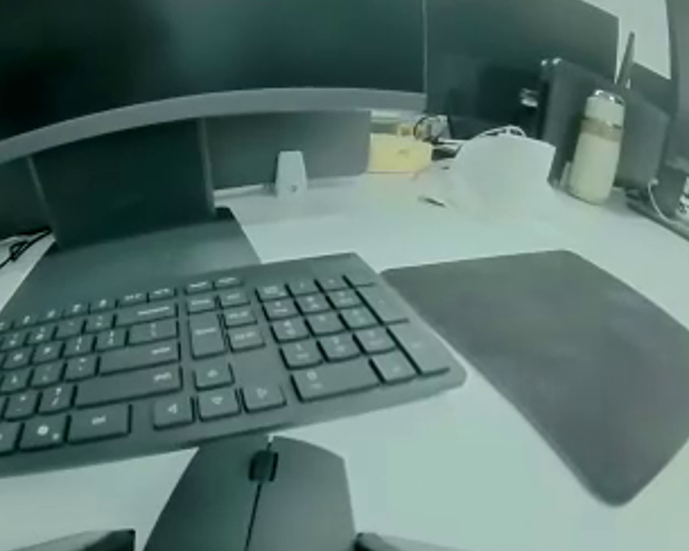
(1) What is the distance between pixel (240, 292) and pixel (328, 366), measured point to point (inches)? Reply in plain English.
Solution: 3.1 inches or so.
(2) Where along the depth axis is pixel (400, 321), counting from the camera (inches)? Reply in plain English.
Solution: Approximately 7.5 inches.
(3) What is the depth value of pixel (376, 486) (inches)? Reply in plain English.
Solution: The camera is 4.4 inches from pixel (376, 486).
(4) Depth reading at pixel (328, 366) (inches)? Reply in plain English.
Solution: Pixel (328, 366) sits about 6.0 inches away.
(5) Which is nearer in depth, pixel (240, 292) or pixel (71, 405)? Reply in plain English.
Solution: Pixel (71, 405), I think.
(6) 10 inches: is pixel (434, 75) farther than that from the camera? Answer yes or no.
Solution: yes
